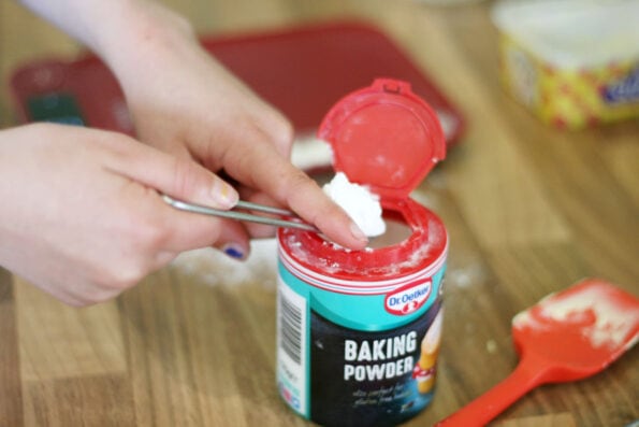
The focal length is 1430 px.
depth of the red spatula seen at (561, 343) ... 0.579 metres.
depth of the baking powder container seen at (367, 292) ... 0.520 metres.
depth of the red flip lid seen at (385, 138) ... 0.567 metres.
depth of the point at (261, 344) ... 0.604 metres.
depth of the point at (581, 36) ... 0.793 metres.
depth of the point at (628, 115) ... 0.761 metres.
